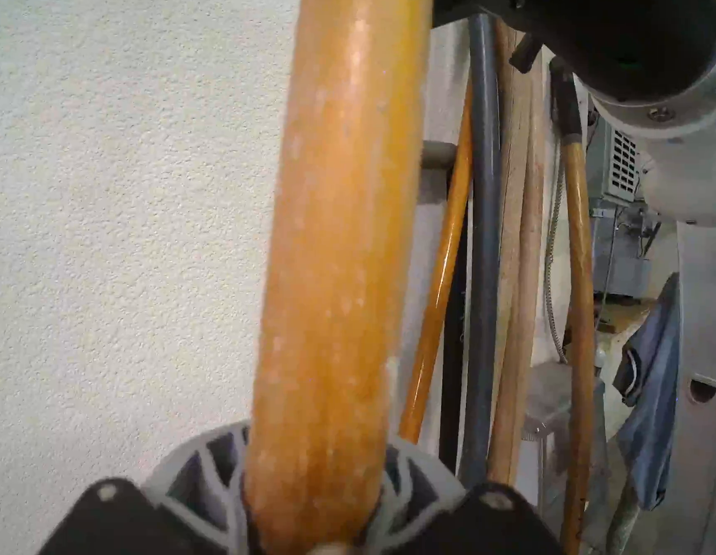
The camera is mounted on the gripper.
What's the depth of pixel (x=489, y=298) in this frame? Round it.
48 centimetres.
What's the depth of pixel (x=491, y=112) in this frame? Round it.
48 centimetres.
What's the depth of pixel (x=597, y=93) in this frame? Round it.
17 centimetres.
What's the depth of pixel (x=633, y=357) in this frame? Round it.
96 centimetres.
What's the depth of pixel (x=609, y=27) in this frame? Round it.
13 centimetres.
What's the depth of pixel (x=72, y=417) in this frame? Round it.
28 centimetres.
